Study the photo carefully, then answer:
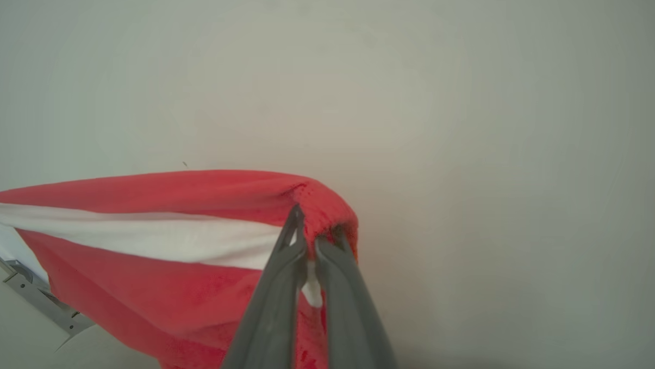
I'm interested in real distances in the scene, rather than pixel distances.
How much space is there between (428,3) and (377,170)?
0.122 meters

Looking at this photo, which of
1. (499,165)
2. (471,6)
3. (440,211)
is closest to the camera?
(471,6)

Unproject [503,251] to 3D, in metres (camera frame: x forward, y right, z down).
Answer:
(0.229, 0.155, 0.059)

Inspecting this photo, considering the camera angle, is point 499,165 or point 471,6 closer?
point 471,6

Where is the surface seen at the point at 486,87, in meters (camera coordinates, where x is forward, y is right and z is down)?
(0.178, 0.104, -0.063)

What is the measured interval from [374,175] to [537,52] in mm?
135

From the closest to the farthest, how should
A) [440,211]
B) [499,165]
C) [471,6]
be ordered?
[471,6] < [499,165] < [440,211]

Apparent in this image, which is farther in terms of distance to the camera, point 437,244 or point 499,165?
point 437,244

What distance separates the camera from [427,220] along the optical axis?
24.4 centimetres

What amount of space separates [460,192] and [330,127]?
12.4 cm

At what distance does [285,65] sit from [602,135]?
9.47 inches

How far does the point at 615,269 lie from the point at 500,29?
206 mm

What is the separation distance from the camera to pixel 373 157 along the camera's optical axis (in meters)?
0.234

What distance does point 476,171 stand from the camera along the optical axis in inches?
8.11

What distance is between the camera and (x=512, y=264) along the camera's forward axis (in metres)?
0.231

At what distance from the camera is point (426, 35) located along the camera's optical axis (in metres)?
0.177

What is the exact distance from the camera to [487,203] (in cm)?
21.4

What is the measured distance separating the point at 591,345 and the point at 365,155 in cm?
28.9

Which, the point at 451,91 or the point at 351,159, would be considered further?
the point at 351,159

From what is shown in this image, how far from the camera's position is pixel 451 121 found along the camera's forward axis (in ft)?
0.643

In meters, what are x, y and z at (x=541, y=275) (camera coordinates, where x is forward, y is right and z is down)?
(0.225, 0.188, 0.079)

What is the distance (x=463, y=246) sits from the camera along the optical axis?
0.242 m

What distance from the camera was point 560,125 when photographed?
0.562ft
